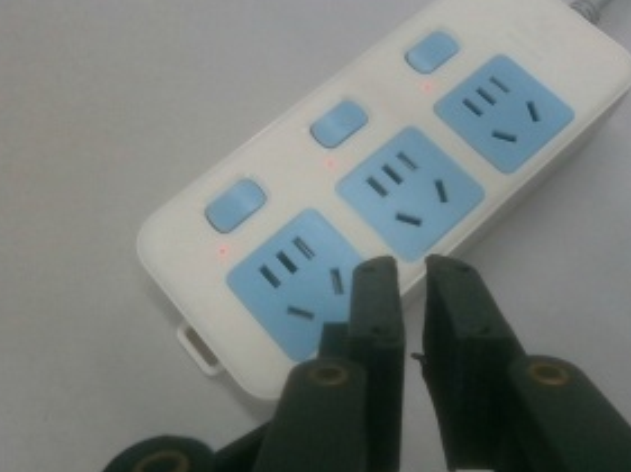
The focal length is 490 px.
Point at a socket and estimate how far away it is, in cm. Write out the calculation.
Location: (409, 189)
Endpoints: (374, 152), (449, 230)
Span in the image = √((449 − 374)² + (230 − 152)²) = 108 px
Real span ≈ 3.4 cm
Distance from the camera = focal length × real span / span in the image = 490 × 3.4 / 108 = 15.4 cm
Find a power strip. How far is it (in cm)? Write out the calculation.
Location: (412, 149)
Endpoints: (192, 322), (589, 24)
Span in the image = √((589 − 192)² + (322 − 24)²) = 496 px
Real span ≈ 16.3 cm
Distance from the camera = focal length × real span / span in the image = 490 × 16.3 / 496 = 16.1 cm
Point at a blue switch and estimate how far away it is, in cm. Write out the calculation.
Location: (241, 201)
Endpoints: (211, 224), (259, 187)
Span in the image = √((259 − 211)² + (224 − 187)²) = 61 px
Real span ≈ 1.8 cm
Distance from the camera = focal length × real span / span in the image = 490 × 1.8 / 61 = 14.5 cm
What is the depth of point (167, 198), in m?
0.181
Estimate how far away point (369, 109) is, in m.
0.158
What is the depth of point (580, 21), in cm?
16.9
